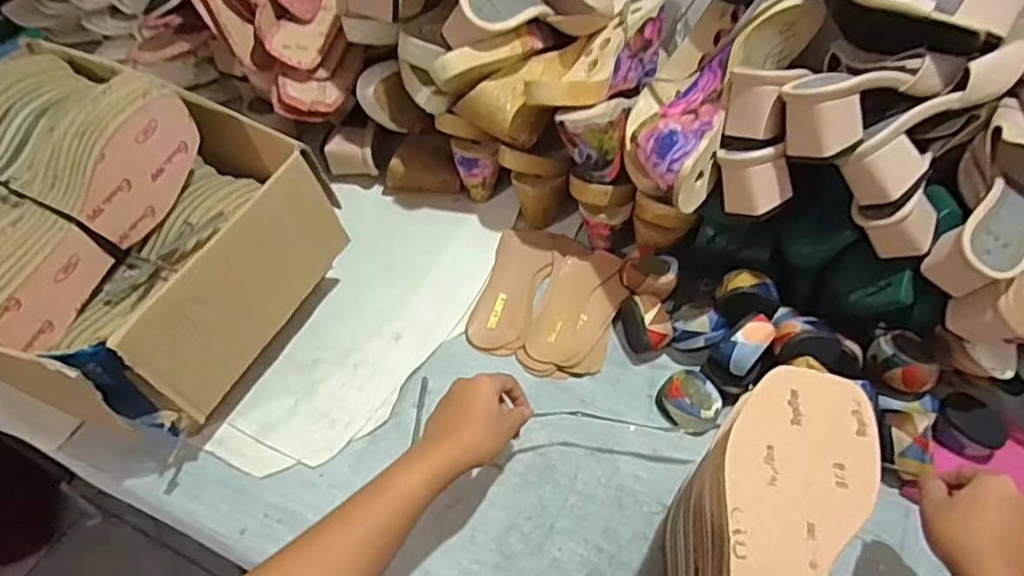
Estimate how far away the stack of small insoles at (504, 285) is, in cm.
72.2
